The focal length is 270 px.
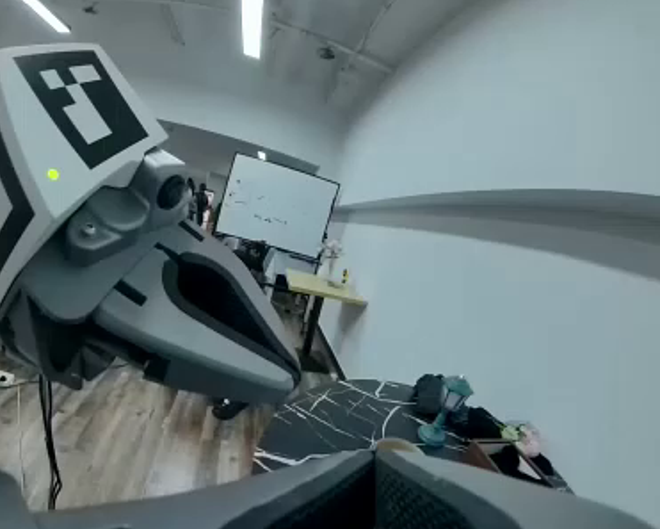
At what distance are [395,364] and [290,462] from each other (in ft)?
3.67

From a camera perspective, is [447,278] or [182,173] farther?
[447,278]

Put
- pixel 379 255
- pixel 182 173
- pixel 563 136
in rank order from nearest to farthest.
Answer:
pixel 182 173 < pixel 563 136 < pixel 379 255

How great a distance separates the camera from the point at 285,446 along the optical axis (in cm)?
43.5

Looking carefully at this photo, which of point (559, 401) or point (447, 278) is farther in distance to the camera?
point (447, 278)

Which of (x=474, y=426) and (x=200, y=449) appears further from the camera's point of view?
(x=200, y=449)

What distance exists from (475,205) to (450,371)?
2.579 feet

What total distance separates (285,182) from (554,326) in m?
2.81

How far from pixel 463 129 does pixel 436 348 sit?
3.597 feet

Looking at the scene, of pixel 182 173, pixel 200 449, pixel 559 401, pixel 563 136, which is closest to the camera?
pixel 182 173

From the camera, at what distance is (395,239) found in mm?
1861

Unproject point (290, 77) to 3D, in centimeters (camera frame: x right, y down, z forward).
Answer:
(-62.4, -269.7, 368.2)

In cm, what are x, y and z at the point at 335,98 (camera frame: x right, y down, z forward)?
(1.6, -242.6, 379.6)

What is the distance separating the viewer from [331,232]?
3.50 meters

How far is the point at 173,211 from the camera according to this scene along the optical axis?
141mm

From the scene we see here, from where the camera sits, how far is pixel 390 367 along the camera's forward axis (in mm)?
1443

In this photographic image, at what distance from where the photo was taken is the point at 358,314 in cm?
208.5

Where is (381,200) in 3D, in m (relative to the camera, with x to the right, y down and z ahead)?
(0.370, -0.479, 1.976)

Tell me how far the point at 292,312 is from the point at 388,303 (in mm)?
1992

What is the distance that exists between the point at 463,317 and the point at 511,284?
0.866 ft

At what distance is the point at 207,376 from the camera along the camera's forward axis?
0.10 meters

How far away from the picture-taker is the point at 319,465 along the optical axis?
8.2 cm

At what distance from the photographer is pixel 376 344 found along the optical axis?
1.68m
